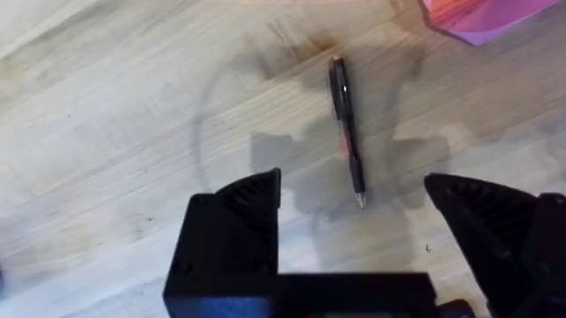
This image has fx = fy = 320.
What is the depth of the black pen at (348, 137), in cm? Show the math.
True size ≈ 14.7 cm
Opposite edges: (334, 57), (362, 208)
Size in pixels = √((362 - 334)² + (208 - 57)²) = 154 px
Distance = focal length × true size / size in pixels = 320 × 14.7 / 154 = 30.5 cm
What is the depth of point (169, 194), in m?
0.335
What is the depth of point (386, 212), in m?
0.320
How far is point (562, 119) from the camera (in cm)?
29.3
